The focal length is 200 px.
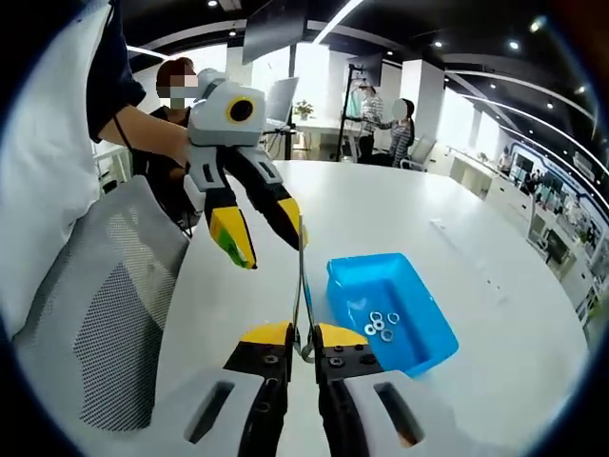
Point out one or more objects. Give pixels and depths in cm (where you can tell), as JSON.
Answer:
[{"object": "container", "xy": [381, 282], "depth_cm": 28.8}, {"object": "tweezers", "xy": [302, 280]}, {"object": "grey mesh chair", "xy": [106, 314]}]

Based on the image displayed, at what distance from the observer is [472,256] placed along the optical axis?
1.183ft

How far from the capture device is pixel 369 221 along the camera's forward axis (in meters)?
0.442

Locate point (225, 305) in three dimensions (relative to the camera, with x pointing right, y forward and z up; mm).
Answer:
(-107, 241, -96)

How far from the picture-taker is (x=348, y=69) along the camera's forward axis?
1.444 m

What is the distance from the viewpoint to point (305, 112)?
2785 mm

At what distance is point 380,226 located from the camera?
429 mm

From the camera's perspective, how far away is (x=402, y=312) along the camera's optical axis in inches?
9.66

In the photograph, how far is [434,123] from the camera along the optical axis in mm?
3226

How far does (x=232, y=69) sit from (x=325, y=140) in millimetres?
2609

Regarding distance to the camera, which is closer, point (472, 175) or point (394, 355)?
point (394, 355)

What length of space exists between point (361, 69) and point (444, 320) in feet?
6.863

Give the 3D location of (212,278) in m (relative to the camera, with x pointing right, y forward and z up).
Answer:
(-0.139, 0.274, -0.068)

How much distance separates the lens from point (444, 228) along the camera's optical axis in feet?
1.485

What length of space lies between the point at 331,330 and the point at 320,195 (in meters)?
0.453

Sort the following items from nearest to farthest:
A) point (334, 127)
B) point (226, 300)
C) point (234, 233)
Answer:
point (234, 233) < point (226, 300) < point (334, 127)

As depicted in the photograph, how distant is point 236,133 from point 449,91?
5.635m
